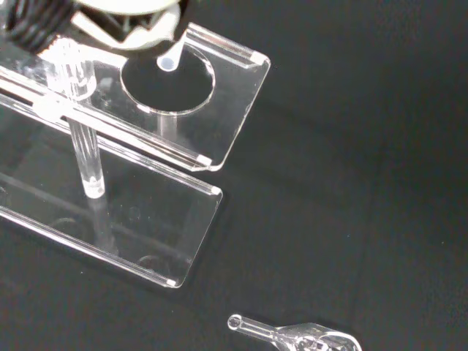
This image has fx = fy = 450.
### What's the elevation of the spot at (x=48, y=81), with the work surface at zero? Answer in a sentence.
Relative to the work surface, the height of the spot at (x=48, y=81) is 18.4 centimetres.

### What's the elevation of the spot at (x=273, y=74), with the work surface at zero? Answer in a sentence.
Measured up from the work surface, the spot at (x=273, y=74) is at 0.0 centimetres.

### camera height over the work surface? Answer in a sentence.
The lens's height over the work surface is 35.9 centimetres.

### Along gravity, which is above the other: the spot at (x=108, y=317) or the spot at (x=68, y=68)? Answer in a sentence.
The one that's higher is the spot at (x=68, y=68).

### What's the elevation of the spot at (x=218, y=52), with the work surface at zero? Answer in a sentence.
Measured up from the work surface, the spot at (x=218, y=52) is at 18.6 centimetres.

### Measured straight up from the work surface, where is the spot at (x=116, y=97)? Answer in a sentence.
Measured up from the work surface, the spot at (x=116, y=97) is at 18.5 centimetres.

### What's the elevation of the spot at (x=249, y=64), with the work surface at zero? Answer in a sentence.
The spot at (x=249, y=64) is 18.5 centimetres above the work surface.

